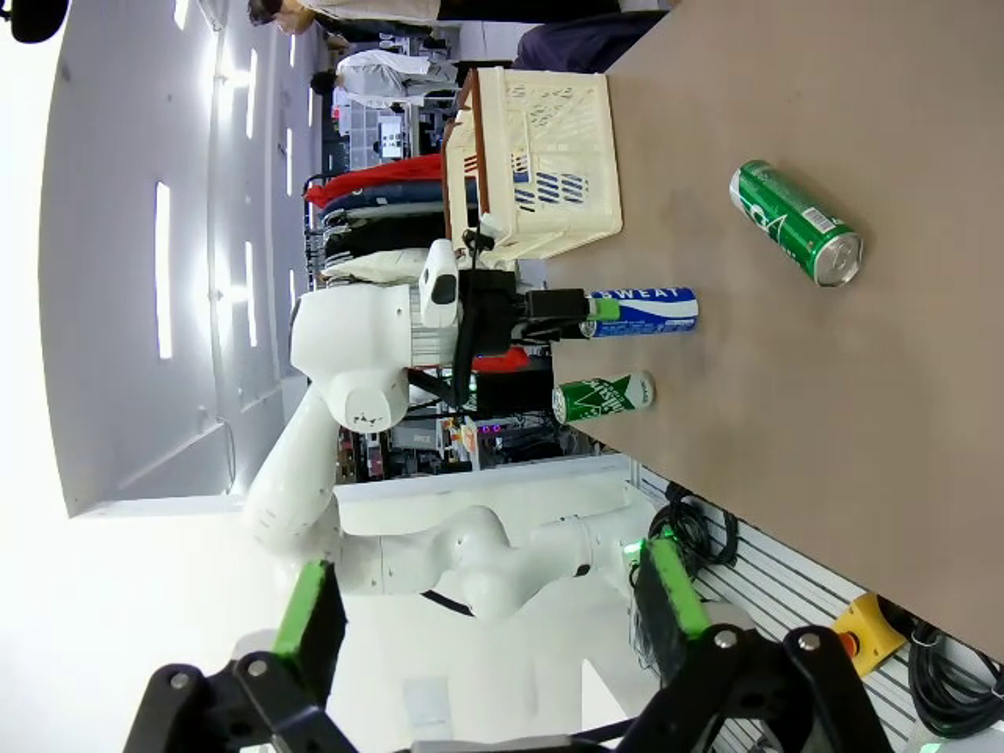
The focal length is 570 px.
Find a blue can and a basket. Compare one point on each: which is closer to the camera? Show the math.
Blue can: at (653, 309), depth ~ 61.1 cm
Basket: at (531, 132), depth ~ 74.0 cm
Depths: 61.1 < 74.0
Closer to the camera: blue can
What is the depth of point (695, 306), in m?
0.618
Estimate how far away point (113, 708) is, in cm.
179.7
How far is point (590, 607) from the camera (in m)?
2.066
